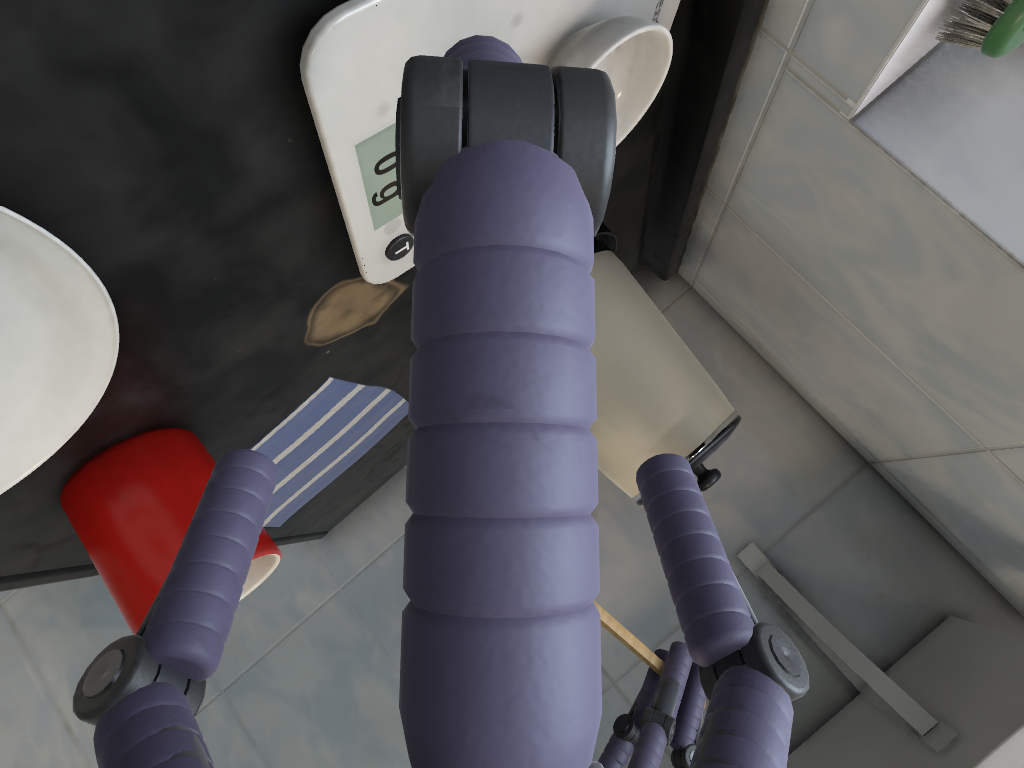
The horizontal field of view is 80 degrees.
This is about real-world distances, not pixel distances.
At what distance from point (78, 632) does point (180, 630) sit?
0.926m

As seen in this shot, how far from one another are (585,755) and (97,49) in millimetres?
223

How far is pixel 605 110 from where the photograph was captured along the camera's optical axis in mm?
45

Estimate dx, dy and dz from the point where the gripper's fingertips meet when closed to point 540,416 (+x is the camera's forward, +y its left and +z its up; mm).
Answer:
(-91, -11, -4)

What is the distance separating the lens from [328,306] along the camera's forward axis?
1.205 ft

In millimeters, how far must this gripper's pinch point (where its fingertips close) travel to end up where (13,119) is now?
161

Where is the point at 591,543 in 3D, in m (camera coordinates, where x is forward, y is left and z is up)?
(0.041, -0.005, -0.011)

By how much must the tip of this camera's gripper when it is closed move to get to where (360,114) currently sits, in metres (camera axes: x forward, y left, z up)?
(0.110, 0.050, 0.104)

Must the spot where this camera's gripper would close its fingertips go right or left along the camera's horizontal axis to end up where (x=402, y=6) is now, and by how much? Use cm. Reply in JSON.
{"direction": "left", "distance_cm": 2.9}

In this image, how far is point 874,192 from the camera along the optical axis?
1.269 ft

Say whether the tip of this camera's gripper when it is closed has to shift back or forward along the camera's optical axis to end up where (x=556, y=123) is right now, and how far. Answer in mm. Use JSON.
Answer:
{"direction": "back", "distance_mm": 86}

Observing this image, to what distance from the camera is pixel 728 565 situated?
5.03 inches

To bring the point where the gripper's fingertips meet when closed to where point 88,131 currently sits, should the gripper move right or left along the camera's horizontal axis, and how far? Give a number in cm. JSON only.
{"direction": "left", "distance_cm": 12.5}

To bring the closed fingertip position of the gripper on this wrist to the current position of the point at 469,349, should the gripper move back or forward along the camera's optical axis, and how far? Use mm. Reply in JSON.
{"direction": "back", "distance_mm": 91}

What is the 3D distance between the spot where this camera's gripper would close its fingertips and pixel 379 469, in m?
0.616

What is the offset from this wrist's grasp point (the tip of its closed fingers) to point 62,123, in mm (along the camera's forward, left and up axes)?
(56, 128, 78)

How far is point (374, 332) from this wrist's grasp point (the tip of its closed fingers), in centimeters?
32.0

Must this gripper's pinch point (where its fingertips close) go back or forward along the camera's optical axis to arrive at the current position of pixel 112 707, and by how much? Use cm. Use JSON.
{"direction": "back", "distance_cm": 3.3}

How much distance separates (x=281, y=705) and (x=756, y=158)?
0.798m

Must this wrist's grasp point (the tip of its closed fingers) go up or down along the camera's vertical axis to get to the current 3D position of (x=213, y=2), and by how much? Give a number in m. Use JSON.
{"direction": "up", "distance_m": 0.116}
